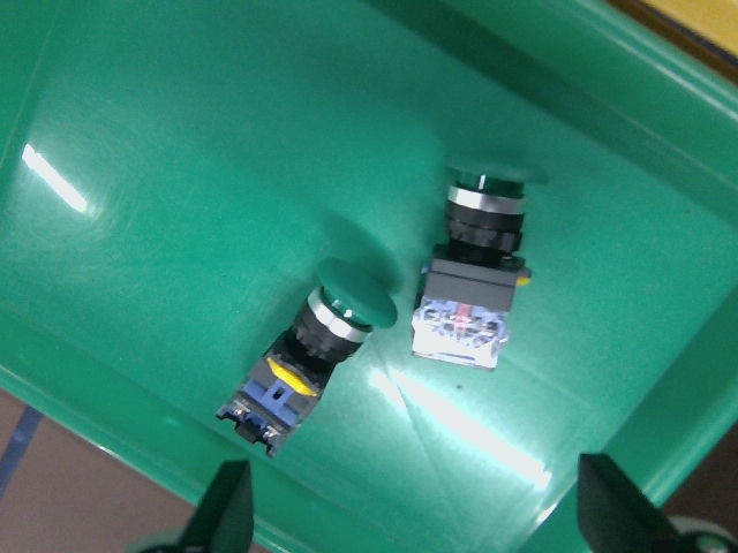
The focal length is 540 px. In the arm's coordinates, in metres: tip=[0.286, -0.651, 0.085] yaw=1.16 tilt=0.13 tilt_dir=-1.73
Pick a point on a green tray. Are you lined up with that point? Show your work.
Green tray: pixel (228, 144)
Where the gripper would land: (420, 380)
Offset right in the picture ≈ -0.077 m
Offset up in the picture ≈ 0.105 m
Picture right, in the arm's axes = (cos(yaw), sin(yaw)) = (cos(1.16), sin(1.16)) = (0.399, 0.917)
Picture up, in the arm's axes = (-sin(yaw), cos(yaw)) = (-0.917, 0.399)
Move = offset right × picture right + offset up × picture up = -0.077 × (0.399, 0.917) + 0.105 × (-0.917, 0.399) = (-0.127, -0.029) m
Target = tip + move = (0.286, -0.651) + (-0.127, -0.029) = (0.159, -0.680) m
Distance to move = √((-0.127)² + (-0.029)²) = 0.130 m
Lined up (within 0.02 m)? 0.130 ≥ 0.02, so no
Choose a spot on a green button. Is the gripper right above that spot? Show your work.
Green button: pixel (354, 293)
Where the gripper would land: (420, 380)
Offset right in the picture ≈ -0.023 m
Offset up in the picture ≈ 0.045 m
Picture right, in the arm's axes = (cos(yaw), sin(yaw)) = (cos(1.16), sin(1.16)) = (0.399, 0.917)
Picture up, in the arm's axes = (-sin(yaw), cos(yaw)) = (-0.917, 0.399)
Move = offset right × picture right + offset up × picture up = -0.023 × (0.399, 0.917) + 0.045 × (-0.917, 0.399) = (-0.050, -0.003) m
Target = tip + move = (0.286, -0.651) + (-0.050, -0.003) = (0.236, -0.654) m
Distance to move = √((-0.050)² + (-0.003)²) = 0.050 m
Lined up (within 0.02 m)? 0.050 ≥ 0.02, so no
